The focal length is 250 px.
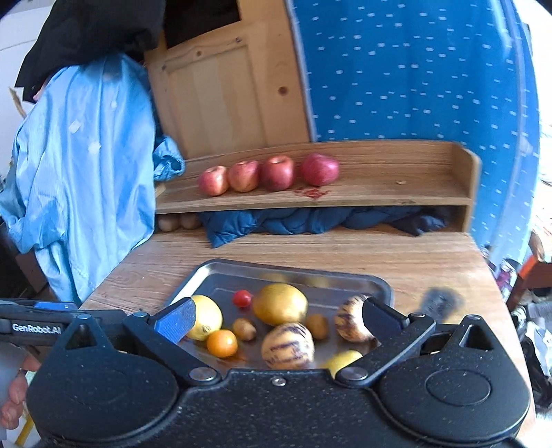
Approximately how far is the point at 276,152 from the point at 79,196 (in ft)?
1.380

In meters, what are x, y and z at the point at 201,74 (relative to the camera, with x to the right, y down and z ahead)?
(-0.167, -0.350, 0.457)

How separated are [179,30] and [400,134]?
0.519 m

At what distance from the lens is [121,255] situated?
1.651 ft

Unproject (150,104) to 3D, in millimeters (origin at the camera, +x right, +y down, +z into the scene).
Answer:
(-317, -326, 518)

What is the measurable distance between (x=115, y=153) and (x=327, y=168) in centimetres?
46.3

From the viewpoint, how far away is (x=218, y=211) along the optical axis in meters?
0.495

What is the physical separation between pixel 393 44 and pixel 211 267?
0.502m

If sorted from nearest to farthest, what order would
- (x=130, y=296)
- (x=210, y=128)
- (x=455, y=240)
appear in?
1. (x=455, y=240)
2. (x=130, y=296)
3. (x=210, y=128)

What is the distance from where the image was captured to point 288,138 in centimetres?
49.5

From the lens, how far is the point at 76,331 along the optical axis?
0.062 metres

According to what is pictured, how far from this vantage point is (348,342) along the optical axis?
0.880 feet

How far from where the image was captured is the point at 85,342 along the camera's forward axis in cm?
6.3

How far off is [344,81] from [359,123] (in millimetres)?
86

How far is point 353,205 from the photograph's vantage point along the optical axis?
41.3cm

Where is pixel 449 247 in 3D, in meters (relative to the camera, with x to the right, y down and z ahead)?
(0.278, 0.017, 0.357)

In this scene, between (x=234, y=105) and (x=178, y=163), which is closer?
(x=234, y=105)

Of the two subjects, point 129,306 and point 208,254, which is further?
point 208,254

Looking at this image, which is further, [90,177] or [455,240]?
[90,177]

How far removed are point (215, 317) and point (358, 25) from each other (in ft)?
1.648

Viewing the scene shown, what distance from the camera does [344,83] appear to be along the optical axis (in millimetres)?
394

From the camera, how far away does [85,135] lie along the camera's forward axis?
0.383 metres

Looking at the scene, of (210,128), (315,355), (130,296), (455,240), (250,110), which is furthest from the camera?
(210,128)
